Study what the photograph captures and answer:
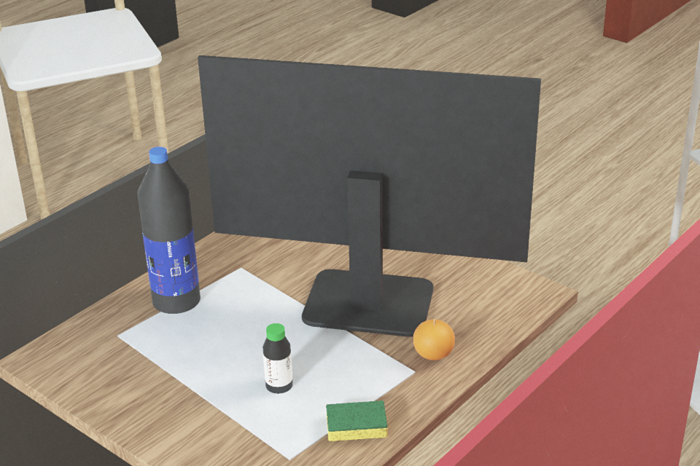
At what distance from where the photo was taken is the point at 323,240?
209.0 cm

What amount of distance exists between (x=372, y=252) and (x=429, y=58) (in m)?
2.511

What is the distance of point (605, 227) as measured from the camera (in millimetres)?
3460

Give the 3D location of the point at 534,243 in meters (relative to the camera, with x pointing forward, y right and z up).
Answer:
(3.397, 0.528, -0.030)

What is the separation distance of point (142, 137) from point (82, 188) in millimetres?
351

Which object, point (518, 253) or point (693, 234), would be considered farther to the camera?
point (518, 253)

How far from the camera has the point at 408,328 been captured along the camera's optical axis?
2.071m

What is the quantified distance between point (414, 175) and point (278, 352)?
14.60 inches

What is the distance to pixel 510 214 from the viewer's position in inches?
78.13

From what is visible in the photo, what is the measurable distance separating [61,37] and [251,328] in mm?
1769

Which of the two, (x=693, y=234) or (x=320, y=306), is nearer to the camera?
(x=693, y=234)

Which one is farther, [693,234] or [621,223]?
[621,223]

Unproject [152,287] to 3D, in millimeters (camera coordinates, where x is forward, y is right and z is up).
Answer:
(2126, -353, -98)

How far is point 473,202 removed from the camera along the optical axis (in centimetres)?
198.6

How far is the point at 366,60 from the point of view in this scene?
4446 mm

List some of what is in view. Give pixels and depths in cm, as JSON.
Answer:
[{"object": "bottle", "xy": [277, 360], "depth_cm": 191.1}, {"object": "monitor", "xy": [371, 172], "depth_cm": 199.3}]

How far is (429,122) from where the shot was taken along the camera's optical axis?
75.62 inches

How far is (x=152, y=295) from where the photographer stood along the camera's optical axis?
2144 mm
